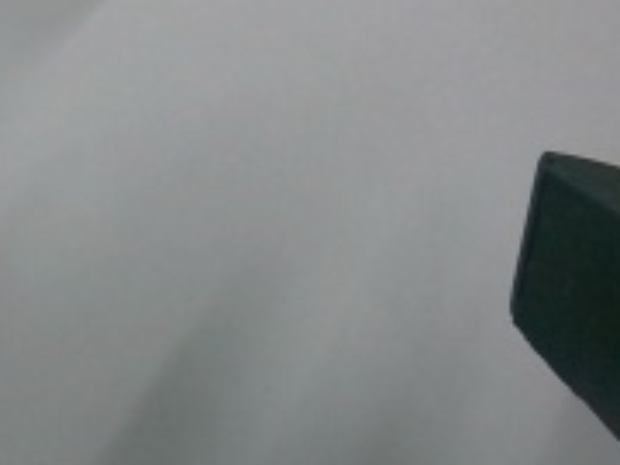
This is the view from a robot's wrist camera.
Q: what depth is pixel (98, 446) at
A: I'd say 12.5 cm.
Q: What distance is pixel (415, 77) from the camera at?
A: The camera is 17.4 cm from pixel (415, 77).
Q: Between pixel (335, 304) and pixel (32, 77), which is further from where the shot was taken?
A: I think pixel (32, 77).
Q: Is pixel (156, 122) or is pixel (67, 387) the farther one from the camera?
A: I'd go with pixel (156, 122).
